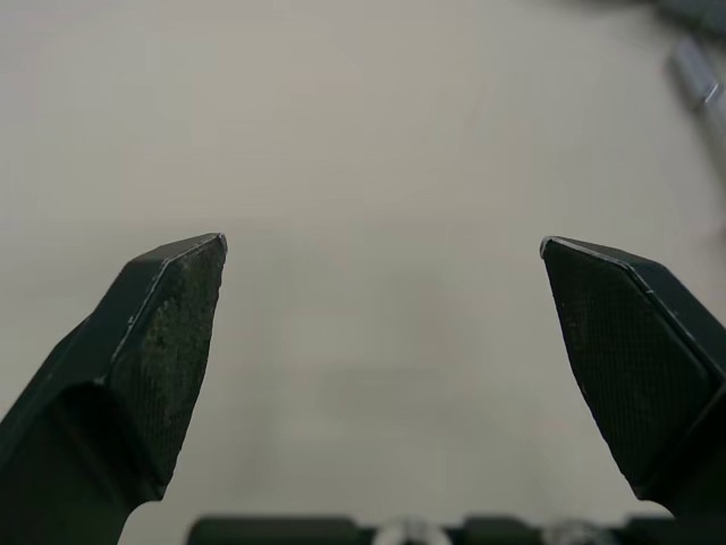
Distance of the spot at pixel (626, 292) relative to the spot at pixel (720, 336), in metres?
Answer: 0.014 m
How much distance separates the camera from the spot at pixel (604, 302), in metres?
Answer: 0.075 m
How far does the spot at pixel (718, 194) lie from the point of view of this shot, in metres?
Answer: 0.156 m
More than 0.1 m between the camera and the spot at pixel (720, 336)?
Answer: no
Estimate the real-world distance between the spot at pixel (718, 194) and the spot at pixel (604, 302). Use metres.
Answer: 0.122 m
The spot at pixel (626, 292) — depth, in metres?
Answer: 0.069 m
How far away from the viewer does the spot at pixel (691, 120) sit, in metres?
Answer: 0.176 m
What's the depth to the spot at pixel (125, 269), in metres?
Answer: 0.069 m
